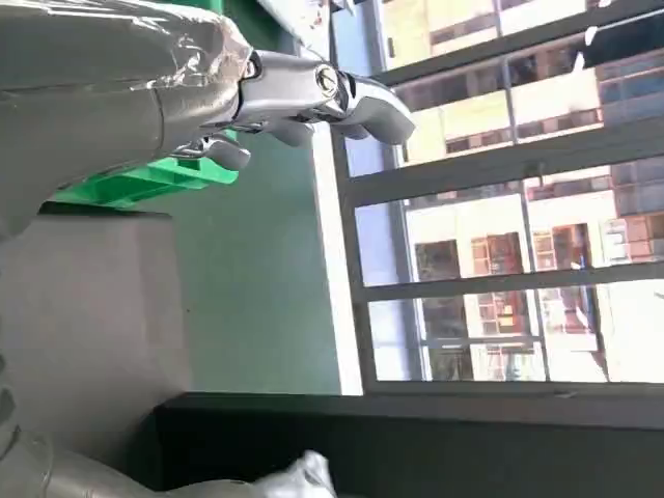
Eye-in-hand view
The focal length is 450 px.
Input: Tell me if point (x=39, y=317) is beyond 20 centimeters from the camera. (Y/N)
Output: Y
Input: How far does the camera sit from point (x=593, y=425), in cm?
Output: 23.2 centimeters
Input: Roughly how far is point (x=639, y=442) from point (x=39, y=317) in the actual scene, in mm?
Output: 340 millimeters
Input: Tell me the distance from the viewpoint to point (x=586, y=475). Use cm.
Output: 23.1 centimeters
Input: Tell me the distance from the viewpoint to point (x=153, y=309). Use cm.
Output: 35.4 centimeters
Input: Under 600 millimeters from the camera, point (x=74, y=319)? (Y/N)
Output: Y
